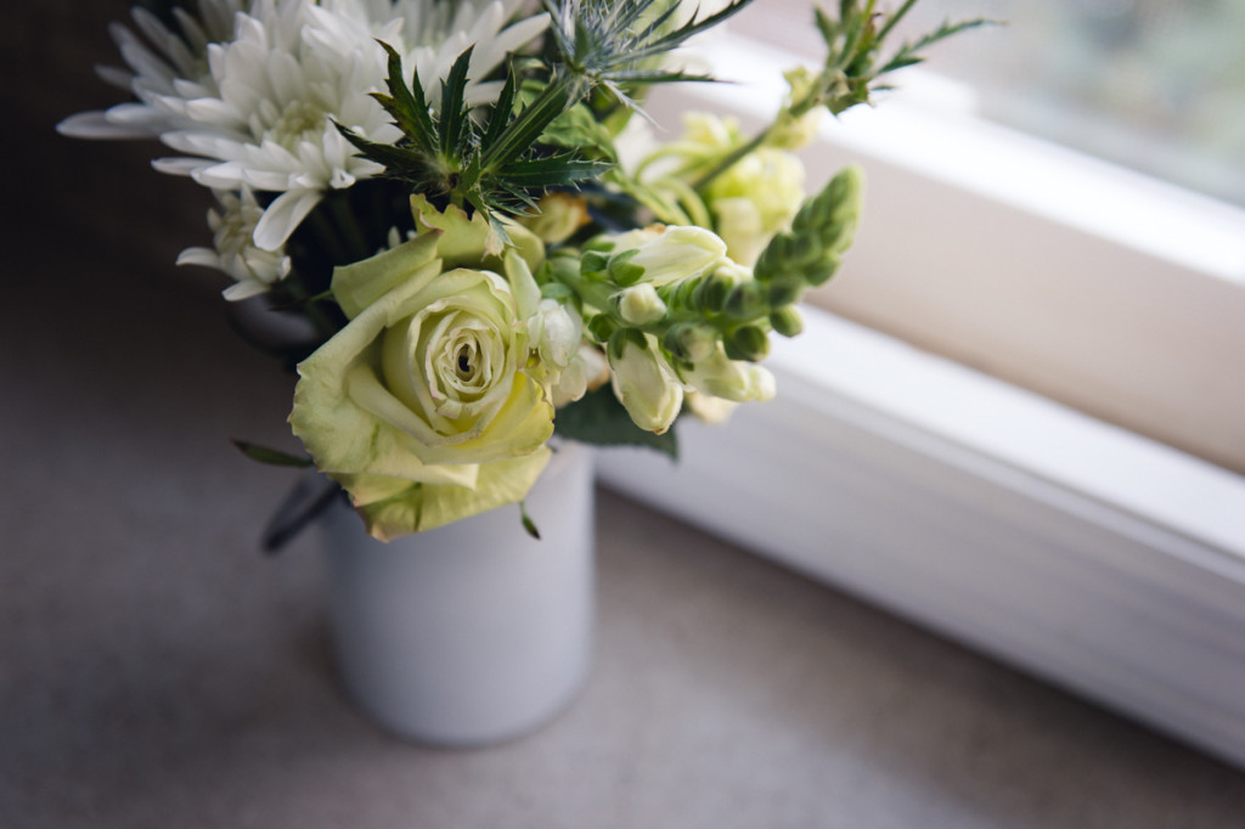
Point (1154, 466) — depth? 54.3 centimeters
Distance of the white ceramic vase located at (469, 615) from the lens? 50.0 centimeters
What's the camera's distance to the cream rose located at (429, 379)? 35.1 centimeters
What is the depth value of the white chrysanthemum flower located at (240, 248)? 38.2 centimeters
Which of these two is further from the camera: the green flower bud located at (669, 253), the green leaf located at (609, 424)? the green leaf
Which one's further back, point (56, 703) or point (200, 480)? point (200, 480)
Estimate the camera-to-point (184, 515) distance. 64.9 centimeters
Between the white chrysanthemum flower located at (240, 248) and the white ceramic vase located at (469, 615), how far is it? 17.2 centimeters
